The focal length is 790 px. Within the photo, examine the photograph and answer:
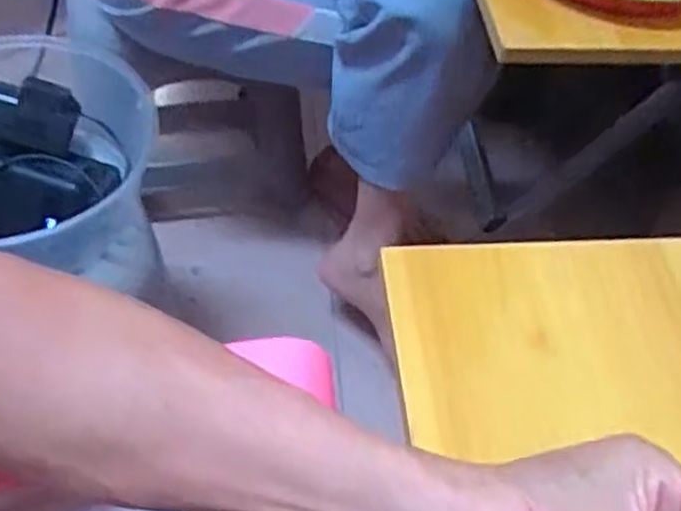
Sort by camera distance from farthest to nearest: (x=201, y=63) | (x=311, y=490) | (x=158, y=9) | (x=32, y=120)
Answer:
(x=201, y=63), (x=158, y=9), (x=32, y=120), (x=311, y=490)

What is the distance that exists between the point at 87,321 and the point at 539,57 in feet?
1.357

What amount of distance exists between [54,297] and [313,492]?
138 millimetres

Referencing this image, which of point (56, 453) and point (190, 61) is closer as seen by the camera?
point (56, 453)

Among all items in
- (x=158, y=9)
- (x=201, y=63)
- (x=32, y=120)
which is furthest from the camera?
(x=201, y=63)

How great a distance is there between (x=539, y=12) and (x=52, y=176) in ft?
1.384

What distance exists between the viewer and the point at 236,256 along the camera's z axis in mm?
1031

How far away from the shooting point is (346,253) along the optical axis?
3.107ft

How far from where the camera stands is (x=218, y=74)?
887mm

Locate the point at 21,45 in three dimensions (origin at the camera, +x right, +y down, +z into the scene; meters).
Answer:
(-0.294, -0.194, 0.721)

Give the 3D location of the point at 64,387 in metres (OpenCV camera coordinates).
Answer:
(-0.115, 0.055, 0.335)

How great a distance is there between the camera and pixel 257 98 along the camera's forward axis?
1.089 meters

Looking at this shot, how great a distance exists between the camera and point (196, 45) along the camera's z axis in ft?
2.699

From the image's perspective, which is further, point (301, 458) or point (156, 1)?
point (156, 1)

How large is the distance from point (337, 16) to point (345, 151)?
16.6 cm

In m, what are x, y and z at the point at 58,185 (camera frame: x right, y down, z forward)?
(-0.228, -0.057, 0.638)

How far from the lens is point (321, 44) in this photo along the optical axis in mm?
771

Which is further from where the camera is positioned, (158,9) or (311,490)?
(158,9)

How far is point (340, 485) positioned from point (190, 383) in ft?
0.253

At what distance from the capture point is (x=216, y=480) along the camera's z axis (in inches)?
12.96

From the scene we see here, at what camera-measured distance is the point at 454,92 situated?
770mm

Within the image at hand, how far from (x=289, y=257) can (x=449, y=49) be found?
0.399 metres

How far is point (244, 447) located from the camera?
32.5 cm
